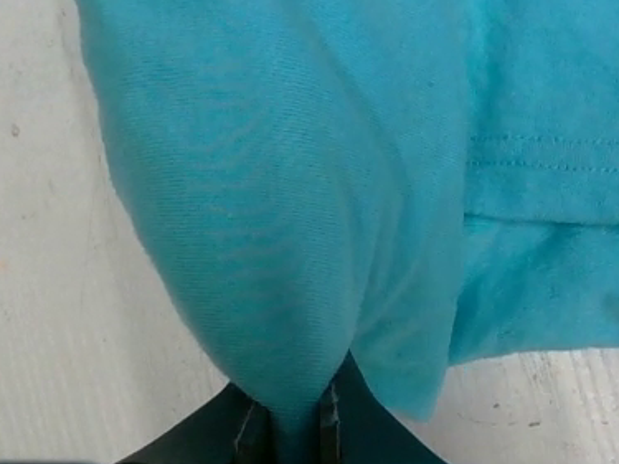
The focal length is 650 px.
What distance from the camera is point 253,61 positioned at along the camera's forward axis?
12.1 centimetres

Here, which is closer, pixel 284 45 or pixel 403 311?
pixel 284 45

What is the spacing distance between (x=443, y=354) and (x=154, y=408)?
8.5 cm

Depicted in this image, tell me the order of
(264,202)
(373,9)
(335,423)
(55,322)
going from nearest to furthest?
(335,423) < (264,202) < (373,9) < (55,322)

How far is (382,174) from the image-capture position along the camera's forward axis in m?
0.13

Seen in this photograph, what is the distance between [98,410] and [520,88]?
146 mm

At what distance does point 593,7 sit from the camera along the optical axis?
0.511 ft

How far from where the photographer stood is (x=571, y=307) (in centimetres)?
15.7

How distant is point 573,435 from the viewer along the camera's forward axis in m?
0.16

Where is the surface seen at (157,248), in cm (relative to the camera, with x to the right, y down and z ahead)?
(-2.7, 0.3, 11.8)

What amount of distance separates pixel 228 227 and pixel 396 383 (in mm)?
68

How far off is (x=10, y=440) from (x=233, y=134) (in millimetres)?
133

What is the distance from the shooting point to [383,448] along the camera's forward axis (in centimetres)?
8.2

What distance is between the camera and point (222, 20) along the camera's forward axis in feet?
0.40

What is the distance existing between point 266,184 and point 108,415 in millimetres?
107

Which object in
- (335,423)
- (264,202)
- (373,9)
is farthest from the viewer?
(373,9)

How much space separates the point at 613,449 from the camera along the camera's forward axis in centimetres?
15.9

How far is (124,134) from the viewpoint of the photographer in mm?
123

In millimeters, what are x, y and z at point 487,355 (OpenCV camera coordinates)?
(46, 32, 165)

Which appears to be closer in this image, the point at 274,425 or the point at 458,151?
the point at 274,425

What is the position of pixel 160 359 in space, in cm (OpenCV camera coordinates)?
(-4.3, 3.7, 18.5)

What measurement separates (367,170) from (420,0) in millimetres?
46

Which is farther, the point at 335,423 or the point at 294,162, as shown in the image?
the point at 294,162
